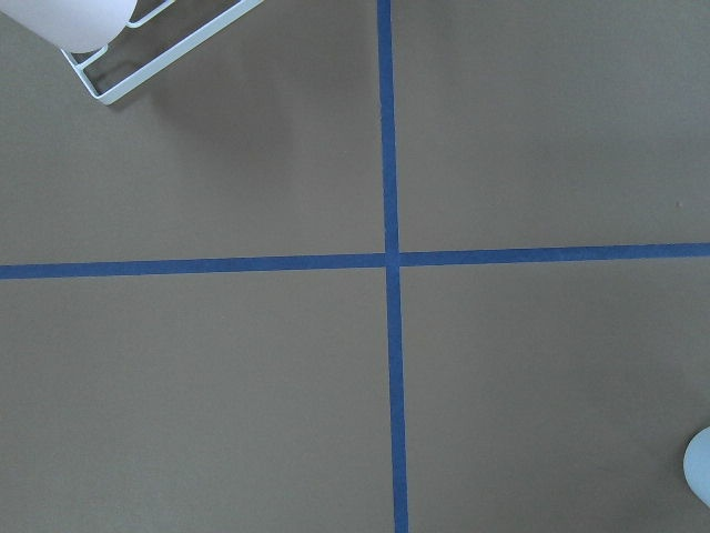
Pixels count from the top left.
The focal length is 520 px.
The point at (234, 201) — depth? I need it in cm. 37 cm
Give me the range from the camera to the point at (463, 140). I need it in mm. 370 mm
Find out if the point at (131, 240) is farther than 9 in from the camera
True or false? true
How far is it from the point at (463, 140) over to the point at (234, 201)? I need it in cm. 17 cm
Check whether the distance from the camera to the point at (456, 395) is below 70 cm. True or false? true
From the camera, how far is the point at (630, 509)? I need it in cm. 36 cm
